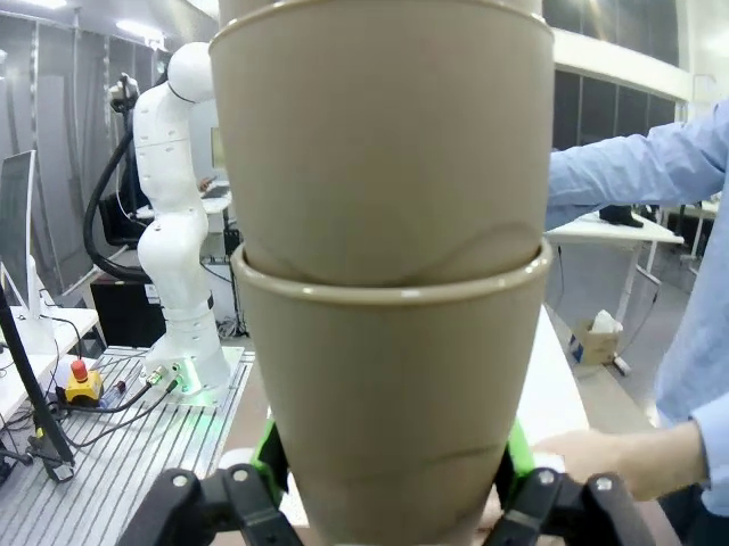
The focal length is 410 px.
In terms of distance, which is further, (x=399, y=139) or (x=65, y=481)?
(x=65, y=481)

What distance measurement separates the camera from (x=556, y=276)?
3.46 metres

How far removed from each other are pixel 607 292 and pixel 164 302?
11.042ft

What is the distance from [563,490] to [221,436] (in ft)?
2.49

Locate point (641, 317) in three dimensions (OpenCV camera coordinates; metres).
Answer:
(2.089, 0.264, 2.698)

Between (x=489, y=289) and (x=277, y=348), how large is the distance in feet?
0.13

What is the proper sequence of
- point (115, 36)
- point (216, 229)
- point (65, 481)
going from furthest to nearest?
point (115, 36) → point (216, 229) → point (65, 481)

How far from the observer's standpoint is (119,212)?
7.820 ft

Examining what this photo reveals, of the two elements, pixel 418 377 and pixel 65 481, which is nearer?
pixel 418 377

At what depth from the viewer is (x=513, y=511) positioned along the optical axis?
0.261ft

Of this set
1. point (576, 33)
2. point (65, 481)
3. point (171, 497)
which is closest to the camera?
point (171, 497)

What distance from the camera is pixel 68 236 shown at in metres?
3.09

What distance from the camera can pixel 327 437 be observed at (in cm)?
8.2

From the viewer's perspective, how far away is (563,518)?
81 mm

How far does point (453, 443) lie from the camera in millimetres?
81

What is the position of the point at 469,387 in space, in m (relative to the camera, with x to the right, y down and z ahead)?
(0.019, 0.020, 0.075)

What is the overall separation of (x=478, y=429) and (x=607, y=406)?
221.2 centimetres

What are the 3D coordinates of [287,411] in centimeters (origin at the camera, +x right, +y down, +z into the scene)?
(-1.8, 2.8, 8.5)

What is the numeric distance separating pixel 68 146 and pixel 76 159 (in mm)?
188

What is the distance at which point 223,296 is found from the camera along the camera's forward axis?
2.41m

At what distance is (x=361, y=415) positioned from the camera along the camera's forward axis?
76 millimetres

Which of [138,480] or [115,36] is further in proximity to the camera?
[115,36]

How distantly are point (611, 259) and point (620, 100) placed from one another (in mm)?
3583
